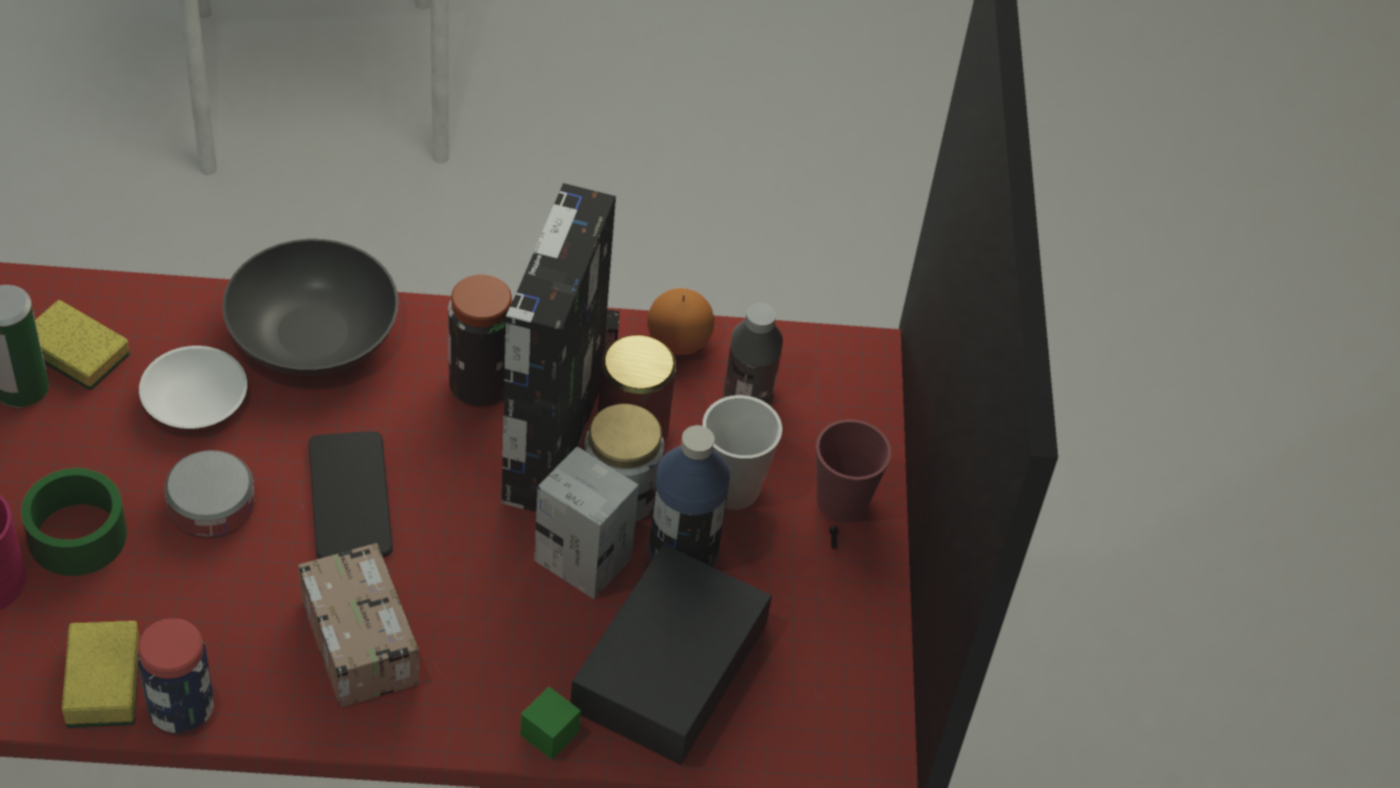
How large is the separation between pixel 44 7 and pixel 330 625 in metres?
2.214

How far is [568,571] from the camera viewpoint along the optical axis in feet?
7.288

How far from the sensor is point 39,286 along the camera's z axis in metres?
2.416

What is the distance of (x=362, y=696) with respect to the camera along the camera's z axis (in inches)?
83.75

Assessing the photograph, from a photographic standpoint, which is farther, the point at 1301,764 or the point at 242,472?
the point at 1301,764

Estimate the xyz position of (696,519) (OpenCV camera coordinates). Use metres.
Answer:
(-0.003, 0.118, 2.172)

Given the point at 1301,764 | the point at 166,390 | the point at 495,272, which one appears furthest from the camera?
the point at 495,272

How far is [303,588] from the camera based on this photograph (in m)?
2.159

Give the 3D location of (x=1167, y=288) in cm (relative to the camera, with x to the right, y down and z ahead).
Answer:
(76.8, -17.3, 378.1)

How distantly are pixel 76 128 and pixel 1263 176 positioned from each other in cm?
200.9

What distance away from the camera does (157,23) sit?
156.64 inches

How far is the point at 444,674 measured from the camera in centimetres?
216.0

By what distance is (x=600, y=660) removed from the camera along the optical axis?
212.2 centimetres

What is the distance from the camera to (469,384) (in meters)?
2.333

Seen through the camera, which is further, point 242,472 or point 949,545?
point 242,472

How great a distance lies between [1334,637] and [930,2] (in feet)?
4.704

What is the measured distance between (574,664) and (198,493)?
40.2cm
